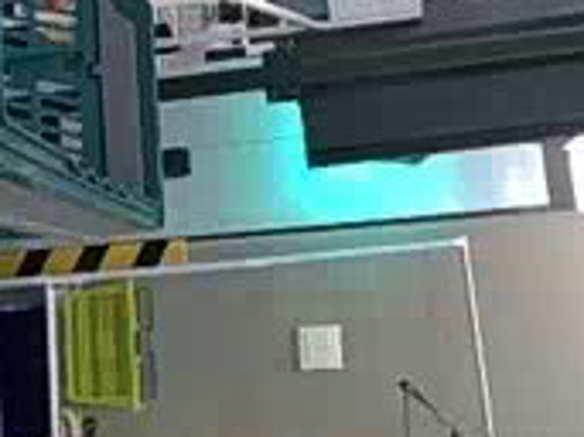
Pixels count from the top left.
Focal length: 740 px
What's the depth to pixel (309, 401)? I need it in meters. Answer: It's 2.21 metres away.
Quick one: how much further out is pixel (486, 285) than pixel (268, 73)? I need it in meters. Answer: It's 0.70 metres deeper.
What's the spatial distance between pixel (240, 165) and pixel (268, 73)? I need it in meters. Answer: Straight line: 0.80 metres.
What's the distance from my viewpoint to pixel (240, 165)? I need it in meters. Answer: I'd say 2.30 metres.
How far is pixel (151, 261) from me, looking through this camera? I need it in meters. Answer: About 2.24 metres from the camera.
